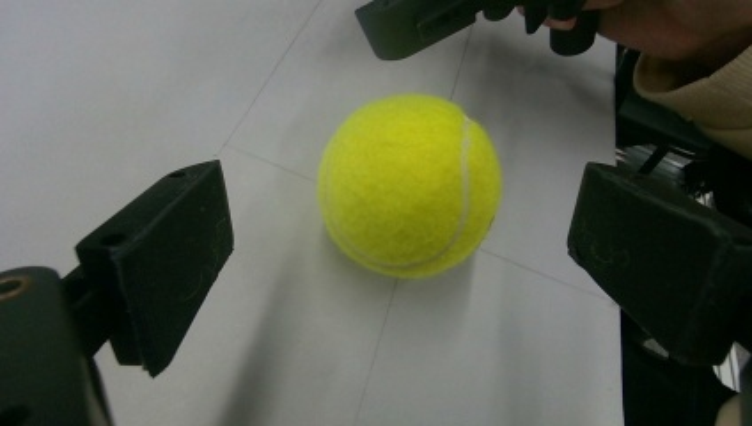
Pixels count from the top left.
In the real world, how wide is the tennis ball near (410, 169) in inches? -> Approximately 2.4 in
